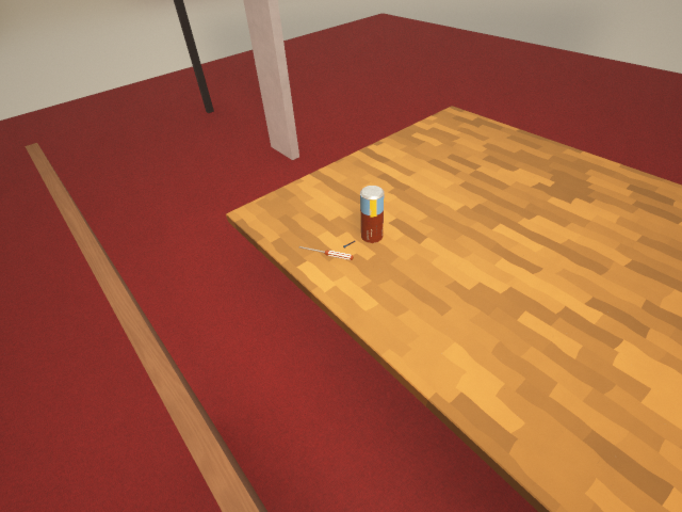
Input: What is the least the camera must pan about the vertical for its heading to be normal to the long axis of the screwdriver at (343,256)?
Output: 19°.
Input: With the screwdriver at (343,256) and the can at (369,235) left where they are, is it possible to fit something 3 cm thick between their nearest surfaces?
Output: Yes.
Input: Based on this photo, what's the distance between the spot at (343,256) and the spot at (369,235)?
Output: 8 cm.
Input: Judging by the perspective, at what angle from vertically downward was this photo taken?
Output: 47°.
